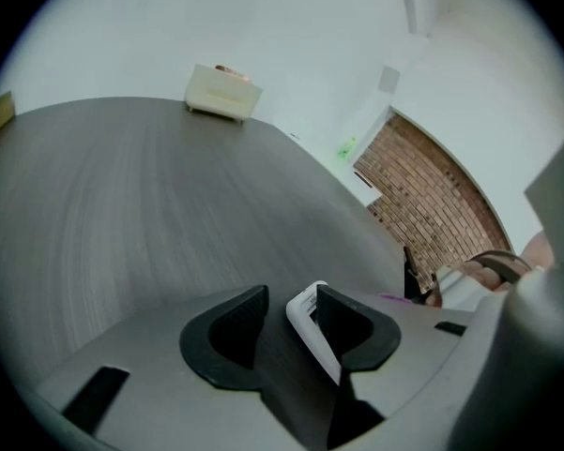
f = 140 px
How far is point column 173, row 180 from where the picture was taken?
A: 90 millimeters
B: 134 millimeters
B
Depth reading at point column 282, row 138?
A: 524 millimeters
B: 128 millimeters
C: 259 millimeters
A
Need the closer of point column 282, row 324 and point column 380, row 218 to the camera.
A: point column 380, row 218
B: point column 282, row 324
B
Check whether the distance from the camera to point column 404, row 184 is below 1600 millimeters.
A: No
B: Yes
B
